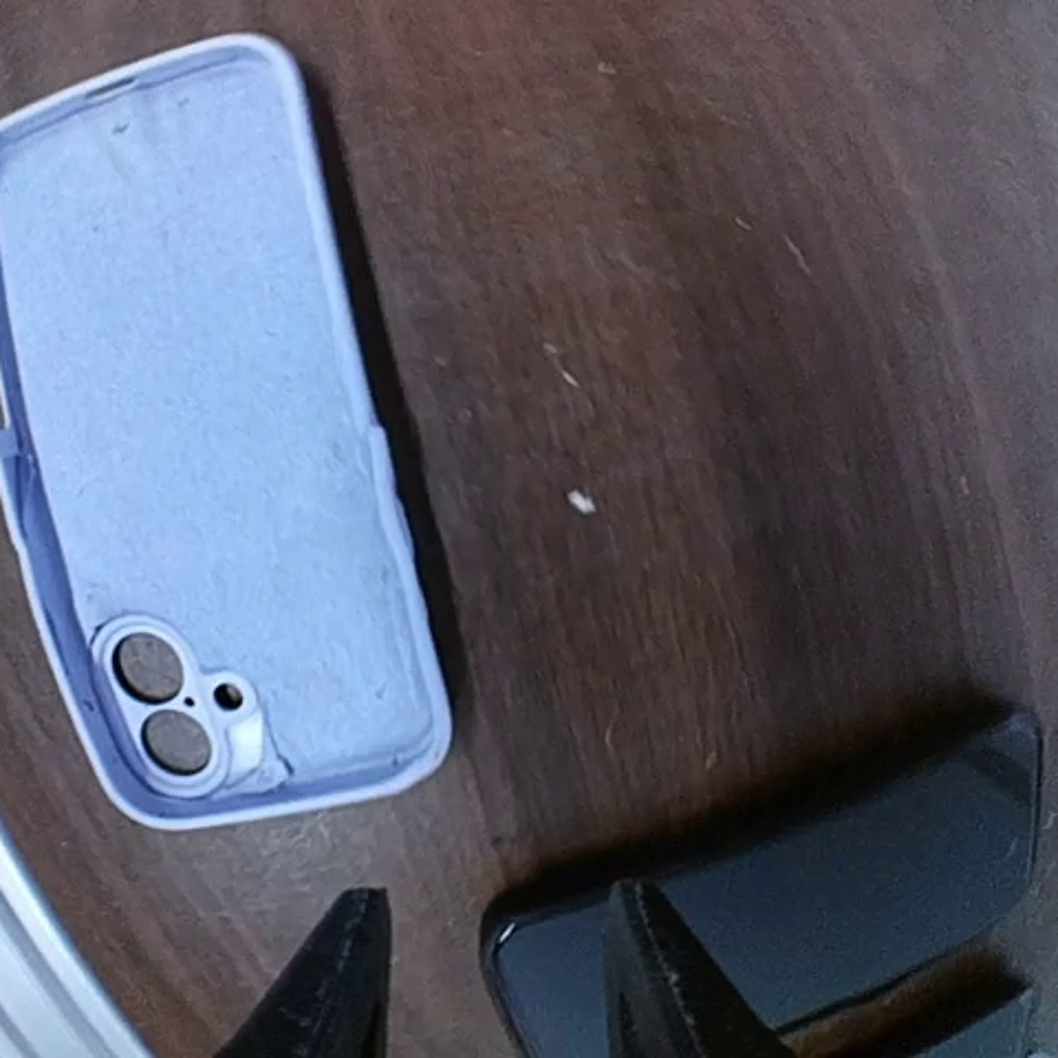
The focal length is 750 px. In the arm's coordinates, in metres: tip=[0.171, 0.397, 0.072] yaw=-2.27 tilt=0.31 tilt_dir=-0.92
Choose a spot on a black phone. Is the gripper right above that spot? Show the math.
Black phone: pixel (805, 893)
Going straight down, the gripper lands at: (476, 754)
Error right in the picture ≈ 0.077 m
Error up in the picture ≈ -0.042 m
Picture right, in the arm's axes = (cos(yaw), sin(yaw)) = (cos(-2.27), sin(-2.27)) = (-0.644, -0.765)
Picture up, in the arm's axes = (-sin(yaw), cos(yaw)) = (0.765, -0.644)
Move = error right × picture right + error up × picture up = 0.077 × (-0.644, -0.765) + (-0.042) × (0.765, -0.644) = (-0.082, -0.032) m
Goal = tip + move = (0.171, 0.397) + (-0.082, -0.032) = (0.089, 0.365) m
Length of the move = √((-0.082)² + (-0.032)²) = 0.088 m
Lined up (within 0.02 m)? 0.088 ≥ 0.02, so no
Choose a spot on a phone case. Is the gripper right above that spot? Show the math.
Phone case: pixel (188, 419)
Going straight down, the gripper lands at: (476, 754)
Error right in the picture ≈ -0.054 m
Error up in the picture ≈ 0.070 m
Picture right, in the arm's axes = (cos(yaw), sin(yaw)) = (cos(-2.27), sin(-2.27)) = (-0.644, -0.765)
Picture up, in the arm's axes = (-sin(yaw), cos(yaw)) = (0.765, -0.644)
Move = error right × picture right + error up × picture up = -0.054 × (-0.644, -0.765) + 0.070 × (0.765, -0.644) = (0.088, -0.004) m
Goal = tip + move = (0.171, 0.397) + (0.088, -0.004) = (0.259, 0.393) m
Length of the move = √(0.088² + (-0.004)²) = 0.088 m
Lined up (within 0.02 m)? 0.088 ≥ 0.02, so no
